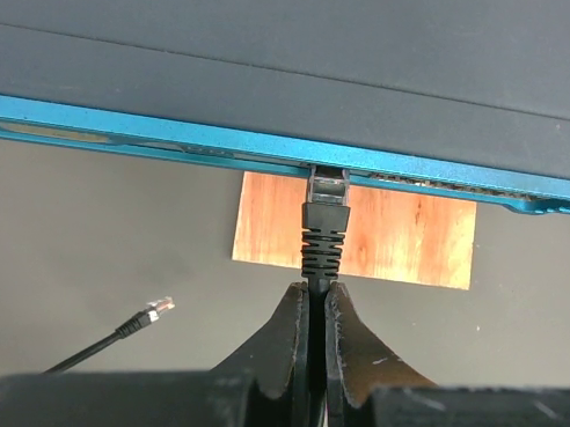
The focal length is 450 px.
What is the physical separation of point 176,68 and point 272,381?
74mm

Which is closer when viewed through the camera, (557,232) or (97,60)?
(97,60)

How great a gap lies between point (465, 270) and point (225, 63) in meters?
0.370

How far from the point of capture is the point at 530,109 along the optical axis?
0.117m

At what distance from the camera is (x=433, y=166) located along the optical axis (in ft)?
0.372

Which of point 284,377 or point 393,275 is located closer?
point 284,377

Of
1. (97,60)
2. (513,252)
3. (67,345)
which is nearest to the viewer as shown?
(97,60)

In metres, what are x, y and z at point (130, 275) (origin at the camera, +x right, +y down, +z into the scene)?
(-0.129, 0.053, 0.385)

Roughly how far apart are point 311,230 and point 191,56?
0.056m

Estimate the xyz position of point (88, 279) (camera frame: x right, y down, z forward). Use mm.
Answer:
(-162, 55, 381)

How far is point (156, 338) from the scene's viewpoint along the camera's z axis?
382mm

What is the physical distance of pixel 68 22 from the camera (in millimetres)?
107

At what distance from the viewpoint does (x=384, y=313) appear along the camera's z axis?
0.410m

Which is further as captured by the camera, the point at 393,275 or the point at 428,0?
the point at 393,275

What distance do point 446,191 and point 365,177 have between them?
2.9 cm

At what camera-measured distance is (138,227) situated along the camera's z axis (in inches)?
15.38

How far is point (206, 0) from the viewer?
110mm

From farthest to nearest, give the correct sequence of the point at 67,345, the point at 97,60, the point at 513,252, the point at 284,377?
the point at 513,252, the point at 67,345, the point at 97,60, the point at 284,377

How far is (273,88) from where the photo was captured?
0.361ft

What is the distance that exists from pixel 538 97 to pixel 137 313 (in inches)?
13.59

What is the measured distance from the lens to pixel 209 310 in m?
0.390

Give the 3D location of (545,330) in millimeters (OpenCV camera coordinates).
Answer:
(261, 117, 430)

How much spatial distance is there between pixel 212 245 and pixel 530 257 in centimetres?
31.1
